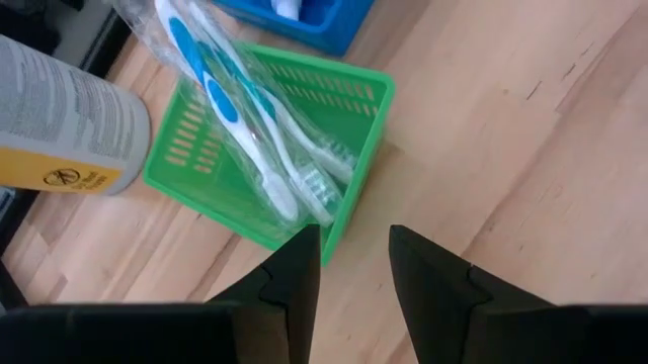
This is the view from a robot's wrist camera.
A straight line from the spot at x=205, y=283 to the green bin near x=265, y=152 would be 13.3 cm long.
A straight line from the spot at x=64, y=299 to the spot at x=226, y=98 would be 28.5 cm long.
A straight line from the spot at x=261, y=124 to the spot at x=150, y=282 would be 18.9 cm long.
